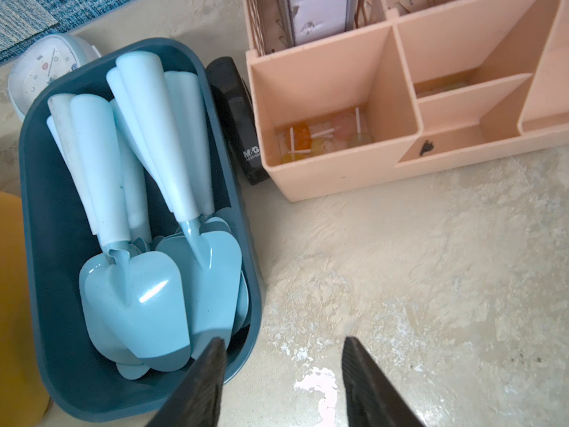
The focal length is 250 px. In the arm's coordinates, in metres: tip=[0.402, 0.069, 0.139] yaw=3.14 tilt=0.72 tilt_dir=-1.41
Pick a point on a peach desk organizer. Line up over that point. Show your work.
Peach desk organizer: at (335, 171)
Going straight down, the gripper lands at: (304, 317)
Offset right in the image ~ 0.025 m
Offset up in the image ~ 0.089 m
Image right, in the arm's axes = (cos(yaw), sin(yaw)) = (cos(3.14), sin(3.14)) = (-1.000, 0.002)
Image up, in the arm's axes = (-sin(yaw), cos(yaw)) = (-0.002, -1.000)
Move = offset right * image right + offset up * image up = 0.025 * (-1.000, 0.002) + 0.089 * (-0.002, -1.000) = (-0.025, -0.089) m
Goal = tip + move = (0.402, 0.069) + (-0.025, -0.089) = (0.377, -0.020) m
Distance to move = sqrt((-0.025)**2 + (-0.089)**2) = 0.092 m
Already lined up (within 0.02 m)? 0.092 >= 0.02, so no
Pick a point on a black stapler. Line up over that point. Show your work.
Black stapler: at (236, 121)
Going straight down, the gripper lands at: (304, 317)
Offset right in the image ~ -0.052 m
Offset up in the image ~ 0.149 m
Image right, in the arm's axes = (cos(yaw), sin(yaw)) = (cos(3.14), sin(3.14)) = (-1.000, 0.002)
Image up, in the arm's axes = (-sin(yaw), cos(yaw)) = (-0.002, -1.000)
Move = offset right * image right + offset up * image up = -0.052 * (-1.000, 0.002) + 0.149 * (-0.002, -1.000) = (0.052, -0.149) m
Goal = tip + move = (0.402, 0.069) + (0.052, -0.149) = (0.454, -0.080) m
Distance to move = sqrt(0.052**2 + (-0.149)**2) = 0.158 m
Already lined up (within 0.02 m)? 0.158 >= 0.02, so no
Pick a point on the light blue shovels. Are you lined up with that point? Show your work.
Light blue shovels: at (134, 296)
Going straight down, the gripper lands at: (304, 317)
Offset right in the image ~ -0.114 m
Offset up in the image ~ 0.017 m
Image right, in the arm's axes = (cos(yaw), sin(yaw)) = (cos(3.14), sin(3.14)) = (-1.000, 0.002)
Image up, in the arm's axes = (-sin(yaw), cos(yaw)) = (-0.002, -1.000)
Move = offset right * image right + offset up * image up = -0.114 * (-1.000, 0.002) + 0.017 * (-0.002, -1.000) = (0.114, -0.017) m
Goal = tip + move = (0.402, 0.069) + (0.114, -0.017) = (0.516, 0.052) m
Distance to move = sqrt(0.114**2 + (-0.017)**2) = 0.115 m
Lined up (within 0.02 m)? 0.115 >= 0.02, so no
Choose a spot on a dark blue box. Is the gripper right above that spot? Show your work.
Dark blue box: at (46, 227)
Going straight down, the gripper lands at: (304, 317)
Offset right in the image ~ -0.204 m
Offset up in the image ~ 0.065 m
Image right, in the arm's axes = (cos(yaw), sin(yaw)) = (cos(3.14), sin(3.14)) = (-1.000, 0.002)
Image up, in the arm's axes = (-sin(yaw), cos(yaw)) = (-0.002, -1.000)
Move = offset right * image right + offset up * image up = -0.204 * (-1.000, 0.002) + 0.065 * (-0.002, -1.000) = (0.204, -0.065) m
Goal = tip + move = (0.402, 0.069) + (0.204, -0.065) = (0.606, 0.004) m
Distance to move = sqrt(0.204**2 + (-0.065)**2) = 0.214 m
Lined up (within 0.02 m)? 0.214 >= 0.02, so no
